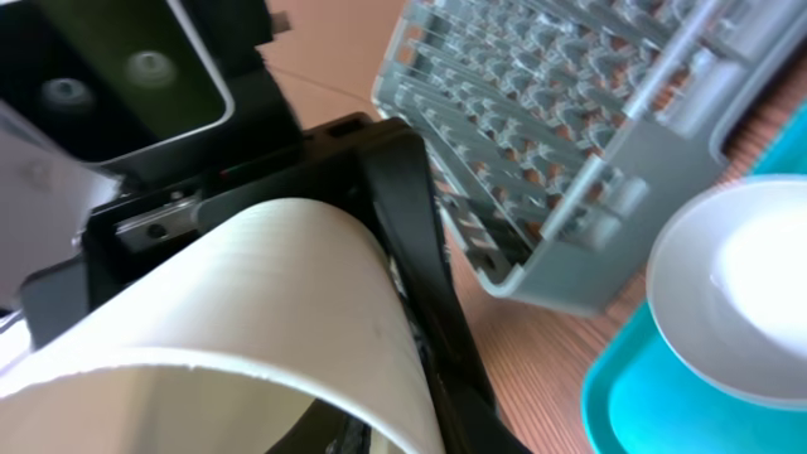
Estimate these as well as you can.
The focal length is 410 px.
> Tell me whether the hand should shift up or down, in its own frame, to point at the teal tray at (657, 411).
down
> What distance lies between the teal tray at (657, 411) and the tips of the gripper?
0.292 m
